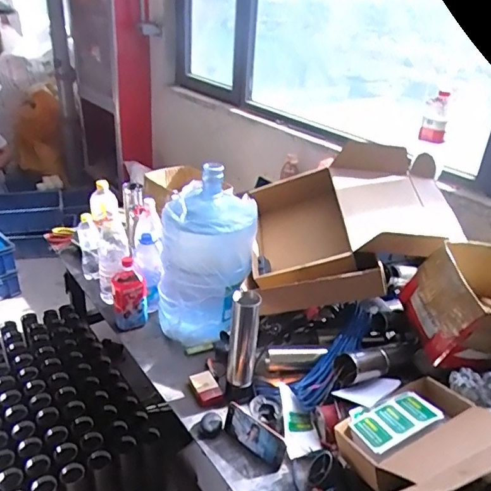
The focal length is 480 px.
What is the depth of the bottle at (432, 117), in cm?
162.4
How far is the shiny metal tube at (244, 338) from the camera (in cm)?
112.8
